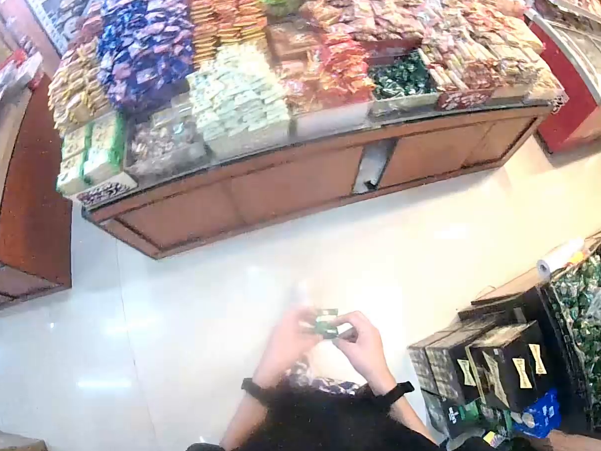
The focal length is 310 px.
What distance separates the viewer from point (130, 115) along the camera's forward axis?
0.992 metres

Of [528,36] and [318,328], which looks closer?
[318,328]

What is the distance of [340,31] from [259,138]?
1.630 ft

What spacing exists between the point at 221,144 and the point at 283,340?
0.718 m

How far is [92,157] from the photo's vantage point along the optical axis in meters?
0.887

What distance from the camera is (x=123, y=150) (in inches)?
36.98

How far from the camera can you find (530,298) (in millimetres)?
838

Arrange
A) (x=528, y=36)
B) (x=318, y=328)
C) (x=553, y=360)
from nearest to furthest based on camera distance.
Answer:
(x=318, y=328)
(x=553, y=360)
(x=528, y=36)

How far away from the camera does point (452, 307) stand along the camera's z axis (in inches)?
80.04

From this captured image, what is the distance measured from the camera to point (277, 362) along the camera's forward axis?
18.48 inches

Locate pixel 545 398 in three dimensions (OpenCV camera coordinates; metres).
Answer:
(0.865, 0.608, 0.679)

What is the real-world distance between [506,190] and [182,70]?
2263 millimetres

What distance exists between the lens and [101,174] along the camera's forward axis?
0.905 meters

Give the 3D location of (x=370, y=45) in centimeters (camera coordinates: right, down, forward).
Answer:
(26.1, -67.3, 97.4)

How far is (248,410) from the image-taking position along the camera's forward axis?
1.381 feet

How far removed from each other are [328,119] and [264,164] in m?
0.348

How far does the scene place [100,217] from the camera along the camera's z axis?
1131mm

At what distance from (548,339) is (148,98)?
165.6 cm

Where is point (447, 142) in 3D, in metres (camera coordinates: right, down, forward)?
(0.767, -0.438, 1.425)

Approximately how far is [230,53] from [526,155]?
7.395 ft

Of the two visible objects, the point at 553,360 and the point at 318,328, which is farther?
the point at 553,360

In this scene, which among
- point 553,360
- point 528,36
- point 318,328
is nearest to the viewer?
point 318,328
